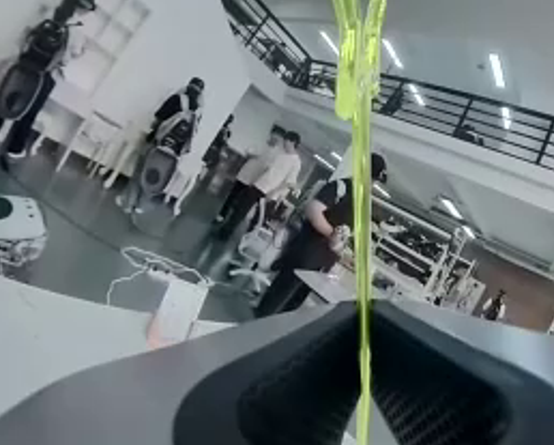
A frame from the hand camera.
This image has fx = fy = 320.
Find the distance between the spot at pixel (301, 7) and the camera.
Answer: 720.8 centimeters
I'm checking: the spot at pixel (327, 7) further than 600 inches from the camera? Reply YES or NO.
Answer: NO
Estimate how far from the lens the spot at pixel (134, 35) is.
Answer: 315.3 centimeters
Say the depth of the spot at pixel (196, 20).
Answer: 346.0 centimeters
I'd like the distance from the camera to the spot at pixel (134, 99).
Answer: 354.5 centimeters
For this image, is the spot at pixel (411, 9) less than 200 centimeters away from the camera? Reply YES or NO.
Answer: NO
